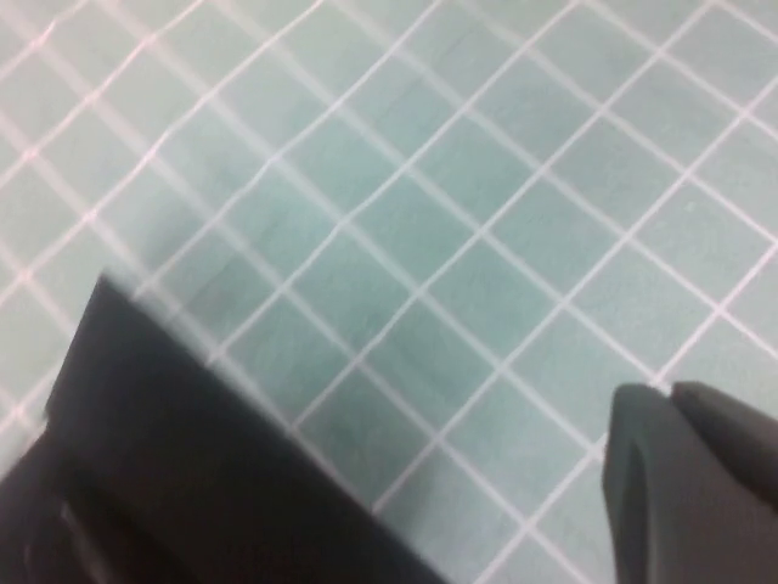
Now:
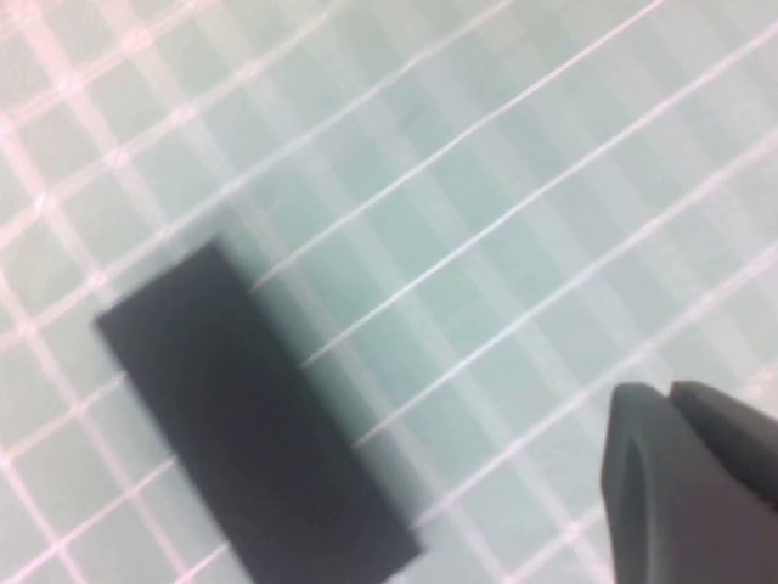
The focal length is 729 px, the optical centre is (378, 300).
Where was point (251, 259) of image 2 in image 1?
hidden
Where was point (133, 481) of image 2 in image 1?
out of view
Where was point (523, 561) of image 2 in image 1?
out of view
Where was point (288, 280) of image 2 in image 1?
hidden
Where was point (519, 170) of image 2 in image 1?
[435, 225]
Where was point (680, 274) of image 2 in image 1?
[664, 320]
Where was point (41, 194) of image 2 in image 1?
out of view
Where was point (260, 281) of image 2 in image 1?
hidden
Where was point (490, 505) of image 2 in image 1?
out of view
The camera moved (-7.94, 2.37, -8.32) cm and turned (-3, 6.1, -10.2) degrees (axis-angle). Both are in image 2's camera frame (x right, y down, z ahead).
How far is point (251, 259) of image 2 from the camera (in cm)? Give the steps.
In image 1: hidden, so can't triangulate
Depth ≈ 38.9 cm
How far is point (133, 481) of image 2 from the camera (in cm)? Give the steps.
In image 1: out of view, so can't triangulate
Depth ≈ 36.5 cm
